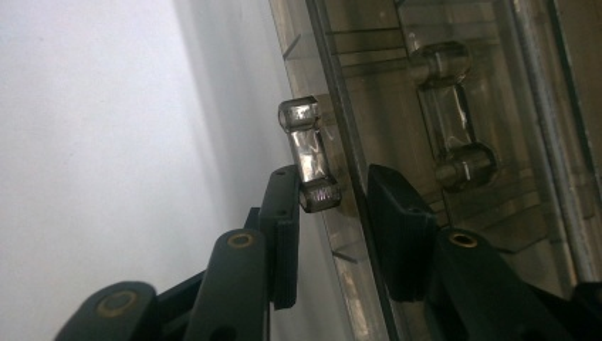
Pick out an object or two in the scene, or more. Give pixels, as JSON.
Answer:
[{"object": "clear drawer handle", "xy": [305, 145]}]

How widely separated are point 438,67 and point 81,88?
12.9 cm

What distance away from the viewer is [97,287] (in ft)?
0.389

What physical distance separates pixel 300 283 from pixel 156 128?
0.095 meters

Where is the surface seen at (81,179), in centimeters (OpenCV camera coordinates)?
(-8.6, 0.4, 12.0)

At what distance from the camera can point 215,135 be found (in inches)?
5.43

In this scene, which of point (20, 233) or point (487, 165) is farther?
point (20, 233)

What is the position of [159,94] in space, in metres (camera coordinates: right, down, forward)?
(-0.060, -0.032, 0.131)

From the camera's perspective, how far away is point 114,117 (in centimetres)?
12.5

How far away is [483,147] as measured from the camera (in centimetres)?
7.3

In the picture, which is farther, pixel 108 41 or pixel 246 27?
pixel 246 27

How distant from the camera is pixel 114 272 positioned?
0.121m

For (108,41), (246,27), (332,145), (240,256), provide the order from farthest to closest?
(246,27), (108,41), (332,145), (240,256)

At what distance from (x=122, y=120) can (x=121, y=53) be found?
0.028 metres

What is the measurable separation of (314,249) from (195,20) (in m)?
0.120

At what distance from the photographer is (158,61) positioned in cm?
13.2

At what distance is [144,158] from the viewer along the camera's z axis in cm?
12.8

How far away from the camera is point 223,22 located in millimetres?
143
